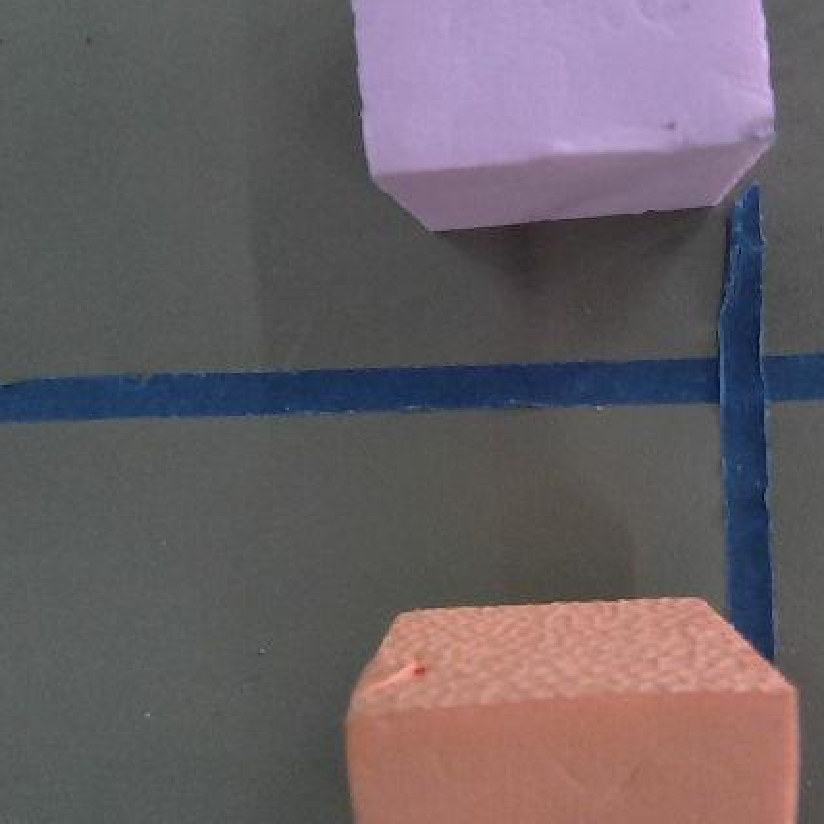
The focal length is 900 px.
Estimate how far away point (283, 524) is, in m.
0.20
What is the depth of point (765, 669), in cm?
12.7
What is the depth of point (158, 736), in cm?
20.0
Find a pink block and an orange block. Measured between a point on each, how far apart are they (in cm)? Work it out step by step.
Pink block: at (566, 54), depth ~ 13.5 cm
Orange block: at (566, 713), depth ~ 12.0 cm
Difference in the image plane ~ 9.3 cm
Depth difference = 13.5 - 12.0 = 1.5 cm
Total distance = sqrt(difference in the image plane**2 + depth difference**2) = sqrt(9.3**2 + 1.5**2) = 9.4 cm
